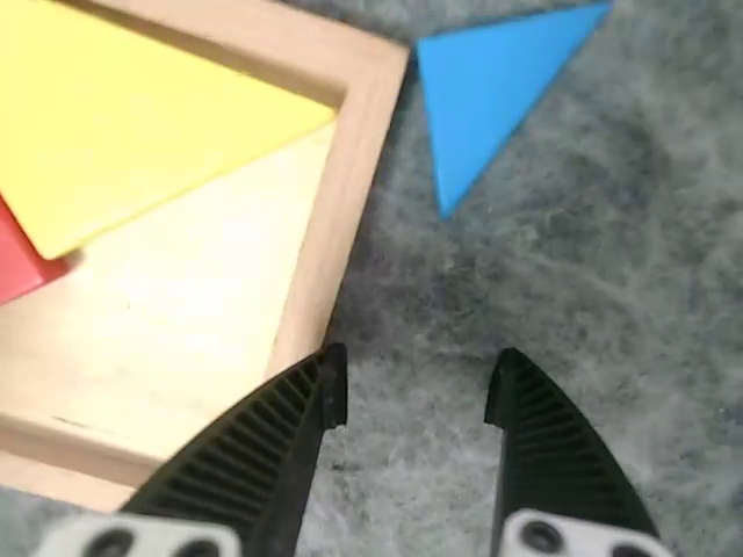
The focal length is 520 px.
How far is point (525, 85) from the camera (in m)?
0.10
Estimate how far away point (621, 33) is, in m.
0.10
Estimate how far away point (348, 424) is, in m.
0.13
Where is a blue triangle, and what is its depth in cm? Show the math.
Position in the image: (483, 74)
Edge pixels: (432, 37), (527, 111)
Size in the image = sqrt((527 - 432)**2 + (111 - 37)**2) = 120 px
Actual size ~ 2.3 cm
Distance = focal length * actual size / size in the image = 520 * 2.3 / 120 = 10.0 cm
